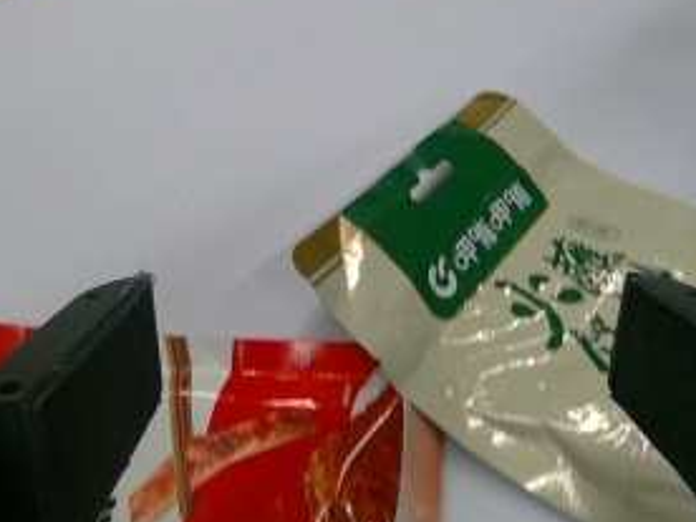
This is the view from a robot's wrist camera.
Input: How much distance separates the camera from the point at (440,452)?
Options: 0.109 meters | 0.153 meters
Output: 0.153 meters
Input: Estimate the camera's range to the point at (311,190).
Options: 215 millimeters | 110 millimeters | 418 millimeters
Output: 215 millimeters
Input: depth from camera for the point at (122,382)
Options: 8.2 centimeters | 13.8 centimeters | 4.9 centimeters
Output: 8.2 centimeters
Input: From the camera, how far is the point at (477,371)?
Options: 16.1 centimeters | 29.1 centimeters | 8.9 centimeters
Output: 16.1 centimeters
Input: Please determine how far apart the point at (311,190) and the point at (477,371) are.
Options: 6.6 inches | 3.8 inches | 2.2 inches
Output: 3.8 inches
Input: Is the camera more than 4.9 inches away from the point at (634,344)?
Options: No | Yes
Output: No
